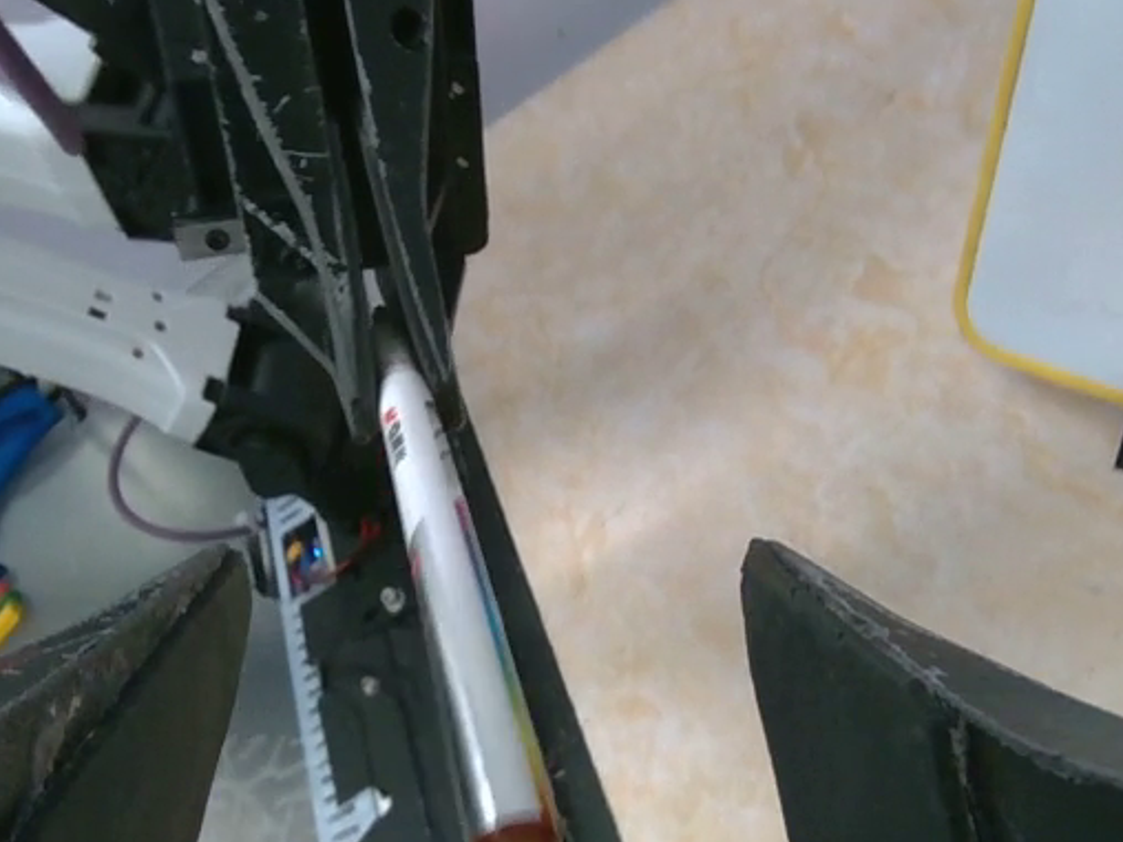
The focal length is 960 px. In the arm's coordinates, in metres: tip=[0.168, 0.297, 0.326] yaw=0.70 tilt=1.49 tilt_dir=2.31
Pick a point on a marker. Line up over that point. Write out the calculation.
Marker: at (498, 750)
Spot straight below the gripper: (497, 562)
Error right in the image ~ 0.011 m
Error up in the image ~ -0.035 m
Image right, in the arm's axes = (cos(yaw), sin(yaw)) = (cos(0.70), sin(0.70)) = (0.765, 0.644)
Image up, in the arm's axes = (-sin(yaw), cos(yaw)) = (-0.644, 0.765)
Move = error right * image right + error up * image up = 0.011 * (0.765, 0.644) + (-0.035) * (-0.644, 0.765) = (0.031, -0.020) m
New position = tip + move = (0.168, 0.297) + (0.031, -0.020) = (0.199, 0.277) m
Distance to move = sqrt(0.031**2 + (-0.020)**2) = 0.037 m
Lined up already (within 0.02 m)? 0.037 >= 0.02, so no
